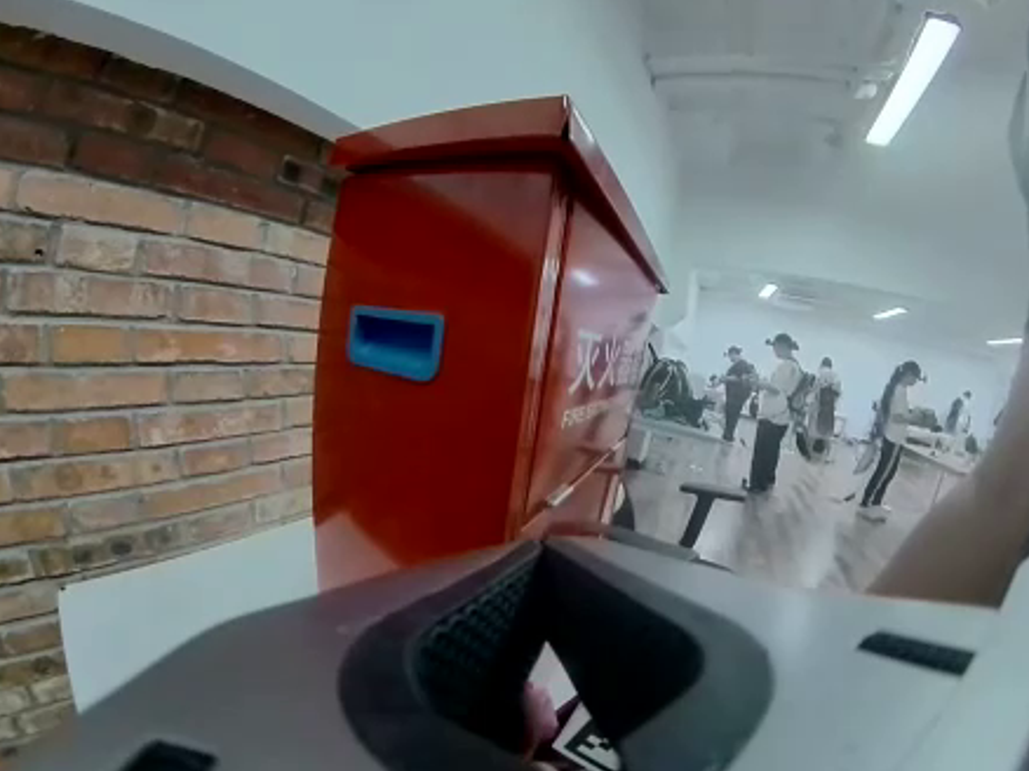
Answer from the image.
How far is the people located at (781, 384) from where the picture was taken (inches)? About 125.0 inches.
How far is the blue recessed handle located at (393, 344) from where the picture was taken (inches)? About 7.9 inches.
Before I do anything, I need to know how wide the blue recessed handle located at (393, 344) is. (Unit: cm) Around 3.6 centimetres across.
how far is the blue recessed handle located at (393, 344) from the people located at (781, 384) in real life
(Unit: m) It comes to 3.902 metres.
